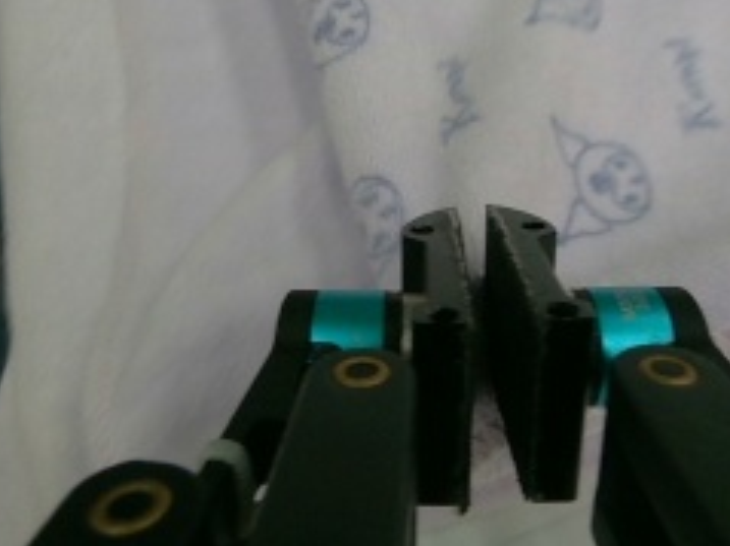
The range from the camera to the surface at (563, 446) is eight centimetres.
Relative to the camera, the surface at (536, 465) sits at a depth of eight centimetres.
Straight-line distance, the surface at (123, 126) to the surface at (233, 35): five centimetres.
